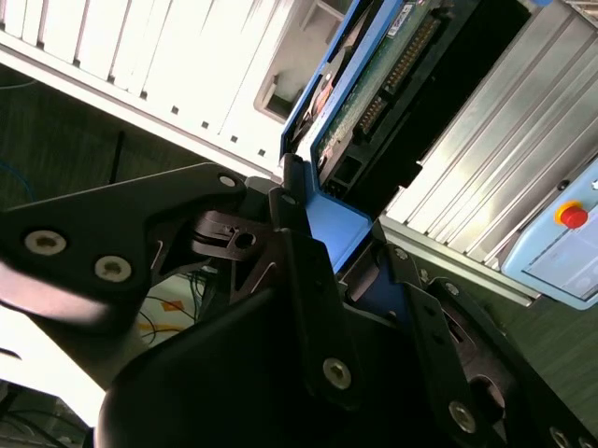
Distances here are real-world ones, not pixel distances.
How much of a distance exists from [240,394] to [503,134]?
52.5 centimetres

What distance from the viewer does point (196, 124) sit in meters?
0.469

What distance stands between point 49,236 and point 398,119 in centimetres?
10.5

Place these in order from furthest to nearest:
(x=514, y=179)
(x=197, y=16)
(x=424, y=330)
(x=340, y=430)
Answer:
(x=514, y=179), (x=197, y=16), (x=424, y=330), (x=340, y=430)

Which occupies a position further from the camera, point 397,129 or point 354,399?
point 397,129

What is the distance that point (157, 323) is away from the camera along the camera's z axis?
1588 mm

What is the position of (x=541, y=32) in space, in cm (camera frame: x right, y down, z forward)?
(27.9, -21.9, 42.0)

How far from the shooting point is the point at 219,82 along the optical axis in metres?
0.442

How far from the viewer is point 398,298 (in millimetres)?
107

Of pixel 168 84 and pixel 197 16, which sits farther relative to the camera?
pixel 168 84

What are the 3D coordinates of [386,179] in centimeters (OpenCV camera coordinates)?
(3.2, -1.5, 13.4)

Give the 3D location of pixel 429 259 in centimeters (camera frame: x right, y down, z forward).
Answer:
(20.9, 5.9, 58.8)

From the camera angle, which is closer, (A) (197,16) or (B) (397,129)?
(B) (397,129)

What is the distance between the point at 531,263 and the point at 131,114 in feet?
1.957

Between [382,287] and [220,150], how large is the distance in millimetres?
410

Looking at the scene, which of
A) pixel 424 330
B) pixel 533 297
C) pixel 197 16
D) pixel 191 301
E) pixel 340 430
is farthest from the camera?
pixel 191 301

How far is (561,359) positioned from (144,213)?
2543mm

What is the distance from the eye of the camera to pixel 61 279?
0.206 ft

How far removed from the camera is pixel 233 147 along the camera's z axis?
1.595 feet

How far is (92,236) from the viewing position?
73 millimetres

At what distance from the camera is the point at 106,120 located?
1286 mm

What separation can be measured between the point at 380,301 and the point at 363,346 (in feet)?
0.104

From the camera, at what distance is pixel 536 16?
411 mm
